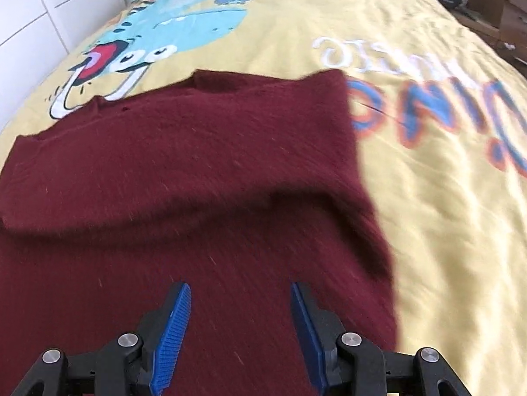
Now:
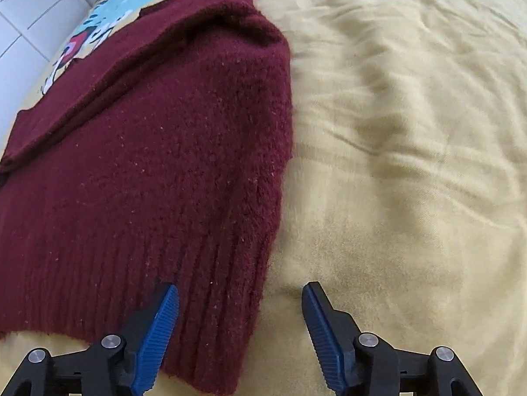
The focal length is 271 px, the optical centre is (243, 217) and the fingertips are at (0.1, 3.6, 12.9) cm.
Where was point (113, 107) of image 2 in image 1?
[156, 252]
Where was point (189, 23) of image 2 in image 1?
[285, 188]
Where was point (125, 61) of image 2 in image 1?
[182, 202]
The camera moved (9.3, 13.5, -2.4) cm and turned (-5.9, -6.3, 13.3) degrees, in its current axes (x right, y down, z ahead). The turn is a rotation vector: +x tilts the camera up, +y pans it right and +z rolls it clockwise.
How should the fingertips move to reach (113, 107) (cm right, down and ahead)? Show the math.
Same point in image 1: (156, 252)
Lens distortion: too large to triangulate
Estimated depth ≈ 23.4 cm
Right of the camera ≈ -13.1 cm
Down from the camera ≈ -11.1 cm
From the fingertips = (right, down, depth) - fingertips = (-13.1, -11.1, 23.4) - (0.1, 3.6, 12.9) = (-13.2, -14.7, 10.5) cm
Between the fingers? no
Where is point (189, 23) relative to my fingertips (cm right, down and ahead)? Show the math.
Same point in image 1: (285, 188)
Lens distortion: too large to triangulate
Estimated depth ≈ 20.3 cm
Right of the camera ≈ -5.0 cm
Down from the camera ≈ -18.2 cm
From the fingertips = (right, down, depth) - fingertips = (-5.0, -18.2, 20.3) - (0.1, 3.6, 12.9) = (-5.1, -21.8, 7.4) cm
Between the fingers? no
